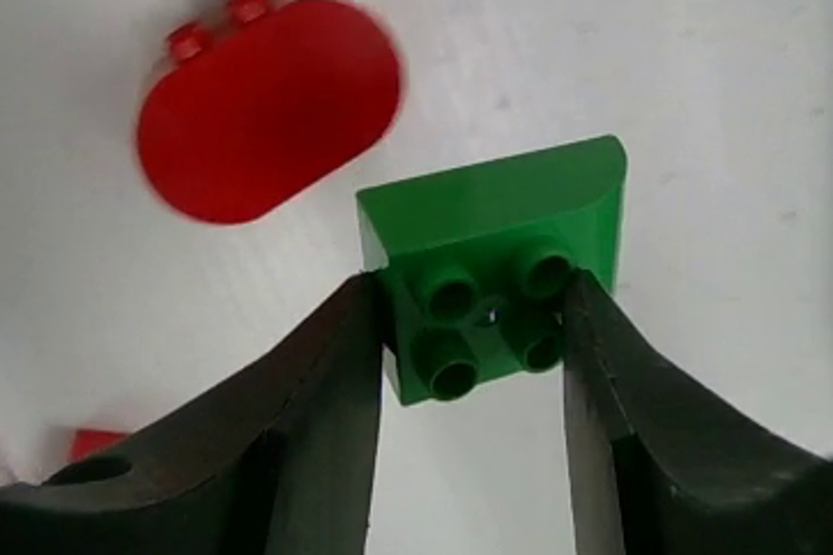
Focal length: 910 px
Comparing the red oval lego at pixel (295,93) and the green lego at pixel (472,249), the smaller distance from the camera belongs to the green lego.
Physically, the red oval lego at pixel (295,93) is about 6.1 centimetres in length.
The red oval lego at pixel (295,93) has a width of 3.7 centimetres.
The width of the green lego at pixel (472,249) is 4.0 centimetres.
